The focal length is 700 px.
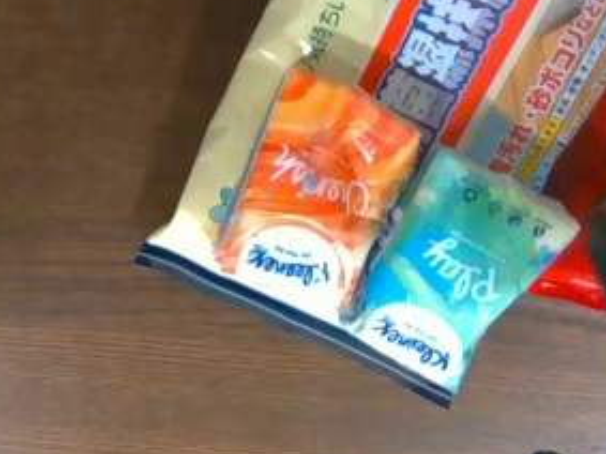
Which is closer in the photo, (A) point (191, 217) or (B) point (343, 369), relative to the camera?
(A) point (191, 217)

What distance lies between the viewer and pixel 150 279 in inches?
11.47

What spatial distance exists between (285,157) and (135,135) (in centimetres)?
7.7

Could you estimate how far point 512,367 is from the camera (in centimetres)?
30.9

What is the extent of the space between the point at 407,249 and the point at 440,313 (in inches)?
0.95

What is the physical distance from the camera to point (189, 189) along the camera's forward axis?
272mm

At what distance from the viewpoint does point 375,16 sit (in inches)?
10.29

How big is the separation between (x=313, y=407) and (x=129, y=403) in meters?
0.080

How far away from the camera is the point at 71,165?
284mm

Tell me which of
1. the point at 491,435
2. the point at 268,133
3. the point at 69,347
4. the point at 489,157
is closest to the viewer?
the point at 268,133

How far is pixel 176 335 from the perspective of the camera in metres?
0.294

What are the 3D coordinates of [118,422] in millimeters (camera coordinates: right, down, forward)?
(-81, 86, 295)

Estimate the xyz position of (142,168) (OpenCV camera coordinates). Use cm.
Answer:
(-6.8, -2.5, 28.7)

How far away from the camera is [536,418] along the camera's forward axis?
312mm

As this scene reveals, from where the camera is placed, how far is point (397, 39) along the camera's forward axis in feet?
0.865

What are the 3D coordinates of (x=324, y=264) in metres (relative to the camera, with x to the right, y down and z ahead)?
(0.007, 0.013, 0.250)

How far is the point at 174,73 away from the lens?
285mm

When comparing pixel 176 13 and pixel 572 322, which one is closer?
pixel 176 13

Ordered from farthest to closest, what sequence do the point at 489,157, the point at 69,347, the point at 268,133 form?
the point at 69,347
the point at 489,157
the point at 268,133

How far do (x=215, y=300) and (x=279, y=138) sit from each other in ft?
0.280

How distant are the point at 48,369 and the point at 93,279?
0.149ft

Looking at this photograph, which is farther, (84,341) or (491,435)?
(491,435)

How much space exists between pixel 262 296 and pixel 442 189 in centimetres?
7.3
